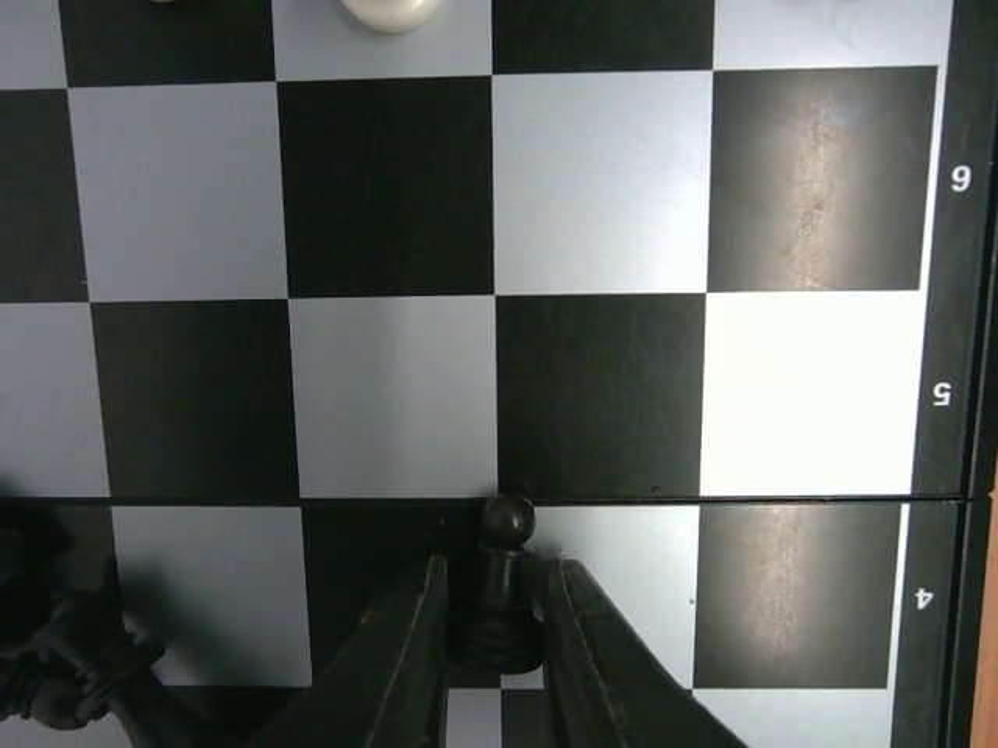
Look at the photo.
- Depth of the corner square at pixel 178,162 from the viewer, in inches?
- 3.6 in from the camera.
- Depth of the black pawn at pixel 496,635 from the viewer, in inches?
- 3.5 in from the camera.
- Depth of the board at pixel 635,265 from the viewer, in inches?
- 3.6 in from the camera.
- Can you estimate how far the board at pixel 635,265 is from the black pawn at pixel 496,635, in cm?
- It comes to 5.8 cm.
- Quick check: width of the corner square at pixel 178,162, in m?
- Around 0.031 m across.
